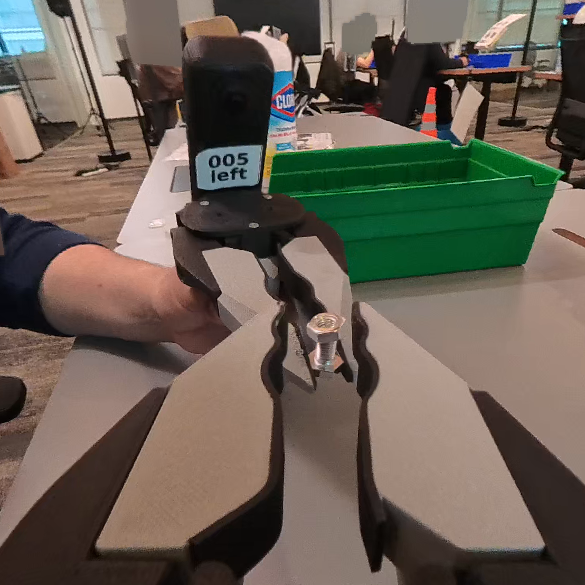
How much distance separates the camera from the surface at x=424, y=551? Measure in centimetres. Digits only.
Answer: 6.0
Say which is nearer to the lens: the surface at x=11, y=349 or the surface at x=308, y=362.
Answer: surface at x=308, y=362
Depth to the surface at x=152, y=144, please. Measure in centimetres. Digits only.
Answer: 434.8
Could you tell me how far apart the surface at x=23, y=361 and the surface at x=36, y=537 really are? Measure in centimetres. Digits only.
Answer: 201.4
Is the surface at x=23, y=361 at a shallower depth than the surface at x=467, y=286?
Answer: no
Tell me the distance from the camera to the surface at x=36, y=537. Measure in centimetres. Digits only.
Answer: 6.3
